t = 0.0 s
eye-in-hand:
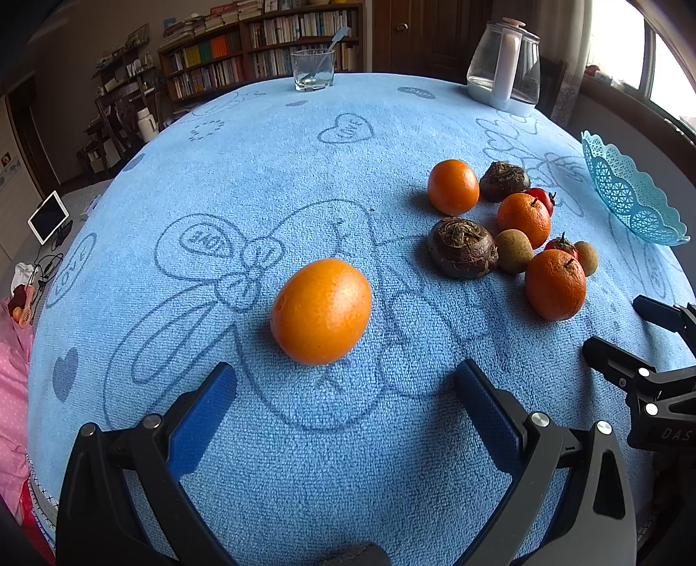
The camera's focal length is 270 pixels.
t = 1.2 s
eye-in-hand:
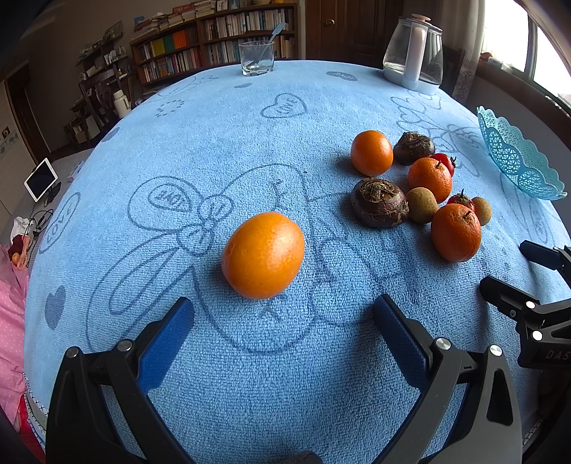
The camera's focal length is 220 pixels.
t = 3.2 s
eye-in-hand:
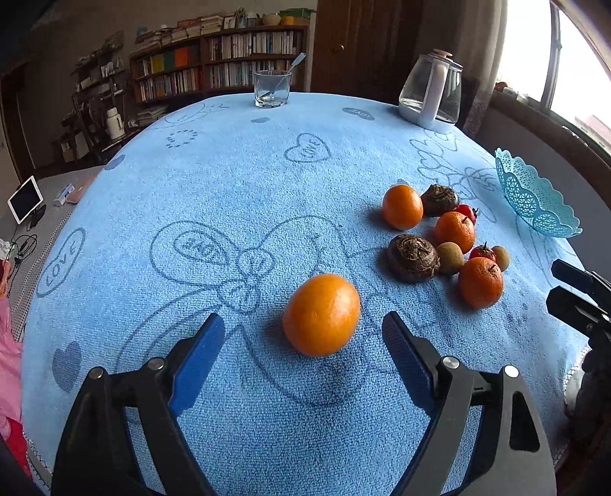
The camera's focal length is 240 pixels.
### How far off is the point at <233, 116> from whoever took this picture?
About 34.9cm.

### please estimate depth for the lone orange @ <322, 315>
About 10.3cm.

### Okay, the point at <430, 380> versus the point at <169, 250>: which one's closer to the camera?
The point at <430, 380>.

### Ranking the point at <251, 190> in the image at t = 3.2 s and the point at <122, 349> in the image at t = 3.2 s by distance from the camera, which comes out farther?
The point at <251, 190> in the image at t = 3.2 s.

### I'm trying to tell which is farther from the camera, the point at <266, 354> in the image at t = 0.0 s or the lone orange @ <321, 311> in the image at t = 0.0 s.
The point at <266, 354> in the image at t = 0.0 s.

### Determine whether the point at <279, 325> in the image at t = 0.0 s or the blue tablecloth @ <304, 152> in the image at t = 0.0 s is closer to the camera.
The point at <279, 325> in the image at t = 0.0 s.

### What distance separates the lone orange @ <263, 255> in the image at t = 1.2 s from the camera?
About 9.2cm.

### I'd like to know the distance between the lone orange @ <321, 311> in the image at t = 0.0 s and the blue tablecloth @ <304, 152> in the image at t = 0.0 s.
About 18.7cm.

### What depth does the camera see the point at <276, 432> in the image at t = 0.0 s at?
About 9.4cm.

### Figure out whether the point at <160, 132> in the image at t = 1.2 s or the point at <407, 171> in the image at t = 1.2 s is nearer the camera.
The point at <407, 171> in the image at t = 1.2 s.

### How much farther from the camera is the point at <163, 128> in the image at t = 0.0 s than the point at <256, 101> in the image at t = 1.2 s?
129.1cm.

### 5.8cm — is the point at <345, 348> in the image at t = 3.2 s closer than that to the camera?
No.

